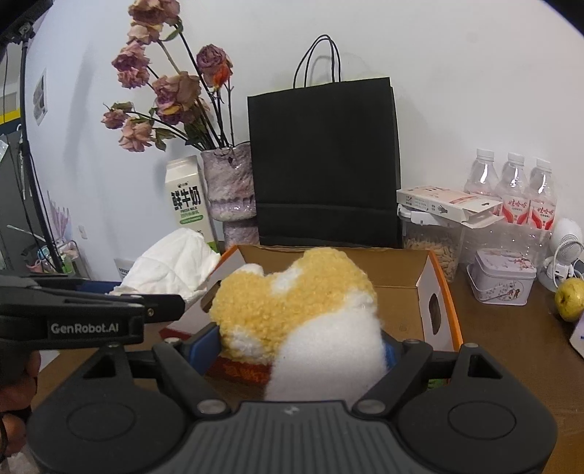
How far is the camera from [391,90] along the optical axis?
0.969 feet

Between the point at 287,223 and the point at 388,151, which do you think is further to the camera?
the point at 287,223

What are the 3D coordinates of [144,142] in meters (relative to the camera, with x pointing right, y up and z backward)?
(-0.282, 0.231, -0.424)

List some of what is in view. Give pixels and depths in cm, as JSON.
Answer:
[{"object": "fluffy yellow-and-white plush toy", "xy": [303, 310], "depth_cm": 11.5}]

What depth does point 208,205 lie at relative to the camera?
532 mm

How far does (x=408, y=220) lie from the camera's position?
38.1 centimetres

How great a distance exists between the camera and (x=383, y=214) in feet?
1.274

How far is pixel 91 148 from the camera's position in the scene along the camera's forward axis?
853 mm

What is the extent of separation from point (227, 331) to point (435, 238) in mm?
369

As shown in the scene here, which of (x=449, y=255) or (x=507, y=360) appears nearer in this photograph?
(x=507, y=360)

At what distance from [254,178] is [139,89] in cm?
58.0

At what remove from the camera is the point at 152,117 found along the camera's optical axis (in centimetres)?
44.6

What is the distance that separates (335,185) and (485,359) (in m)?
0.370

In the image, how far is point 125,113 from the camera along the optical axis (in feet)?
1.503

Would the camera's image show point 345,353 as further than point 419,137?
No

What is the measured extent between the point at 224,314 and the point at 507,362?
0.333 m

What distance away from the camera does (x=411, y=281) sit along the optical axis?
40.4 centimetres

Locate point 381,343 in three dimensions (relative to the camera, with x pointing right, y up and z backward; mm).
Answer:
(36, -32, -102)
